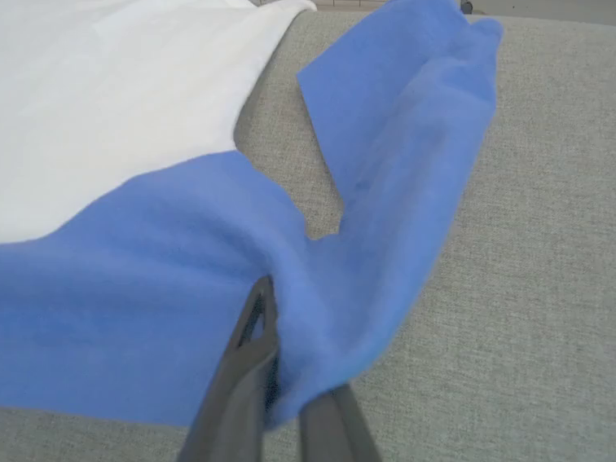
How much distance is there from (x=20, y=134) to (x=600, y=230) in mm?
344

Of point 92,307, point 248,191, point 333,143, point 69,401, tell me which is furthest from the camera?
point 333,143

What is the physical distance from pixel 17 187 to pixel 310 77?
193mm

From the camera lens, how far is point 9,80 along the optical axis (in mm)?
286

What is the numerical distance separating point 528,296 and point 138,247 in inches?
7.22

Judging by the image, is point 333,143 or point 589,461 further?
point 333,143

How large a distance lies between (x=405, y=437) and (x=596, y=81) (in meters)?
0.242

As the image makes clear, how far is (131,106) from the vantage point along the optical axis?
26.6 cm

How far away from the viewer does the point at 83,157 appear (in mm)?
240

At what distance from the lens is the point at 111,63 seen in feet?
0.970

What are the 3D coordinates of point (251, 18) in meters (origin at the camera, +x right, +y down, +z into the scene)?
(-0.044, -0.166, 0.317)

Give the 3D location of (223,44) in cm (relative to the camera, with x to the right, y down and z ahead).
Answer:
(-6.3, -14.0, 30.2)

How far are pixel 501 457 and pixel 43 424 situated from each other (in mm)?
201

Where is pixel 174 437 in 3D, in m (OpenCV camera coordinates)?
(-0.058, 0.091, 0.167)

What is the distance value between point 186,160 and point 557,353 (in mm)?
206

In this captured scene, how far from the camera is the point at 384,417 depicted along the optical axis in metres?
0.168

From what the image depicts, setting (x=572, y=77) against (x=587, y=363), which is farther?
(x=572, y=77)

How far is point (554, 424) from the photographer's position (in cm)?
17.2

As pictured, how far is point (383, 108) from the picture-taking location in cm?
23.6

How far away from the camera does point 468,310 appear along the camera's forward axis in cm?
19.0

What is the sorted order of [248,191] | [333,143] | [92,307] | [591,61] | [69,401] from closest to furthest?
1. [69,401]
2. [92,307]
3. [248,191]
4. [333,143]
5. [591,61]

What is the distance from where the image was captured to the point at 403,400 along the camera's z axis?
0.173m

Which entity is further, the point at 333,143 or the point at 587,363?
the point at 333,143
